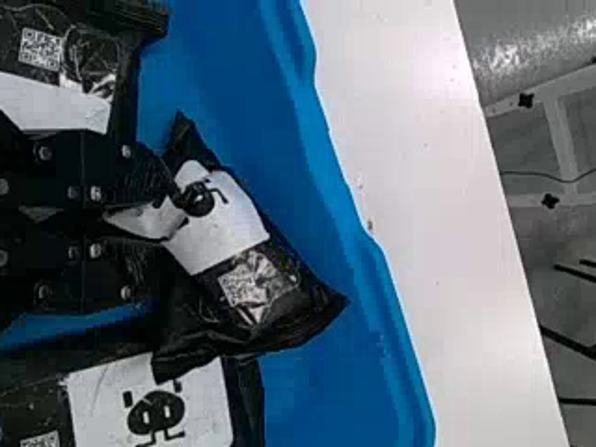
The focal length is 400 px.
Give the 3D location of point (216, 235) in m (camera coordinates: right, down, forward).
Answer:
(-0.034, 0.005, 0.169)

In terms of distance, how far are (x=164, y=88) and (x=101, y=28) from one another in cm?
4.4

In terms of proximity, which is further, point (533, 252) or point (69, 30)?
point (533, 252)

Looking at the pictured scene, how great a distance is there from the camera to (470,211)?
0.320 metres

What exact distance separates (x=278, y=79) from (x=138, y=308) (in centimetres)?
13.3

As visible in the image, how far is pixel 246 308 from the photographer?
17.1 centimetres

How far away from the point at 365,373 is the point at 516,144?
1.535 m

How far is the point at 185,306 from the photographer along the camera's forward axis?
177 mm

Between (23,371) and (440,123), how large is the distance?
296 millimetres

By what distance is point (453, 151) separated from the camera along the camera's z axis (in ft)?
1.018

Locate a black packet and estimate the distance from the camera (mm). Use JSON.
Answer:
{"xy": [256, 278], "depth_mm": 173}

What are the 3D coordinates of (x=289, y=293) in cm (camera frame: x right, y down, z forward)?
(-0.4, 3.1, 17.7)

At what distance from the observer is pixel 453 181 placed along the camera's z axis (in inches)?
12.24

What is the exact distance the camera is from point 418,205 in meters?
0.296

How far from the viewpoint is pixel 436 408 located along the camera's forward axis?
1.017 feet

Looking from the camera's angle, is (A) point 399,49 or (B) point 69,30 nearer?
(B) point 69,30

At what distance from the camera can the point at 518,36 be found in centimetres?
153.6

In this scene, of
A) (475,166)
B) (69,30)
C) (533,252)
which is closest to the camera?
(69,30)
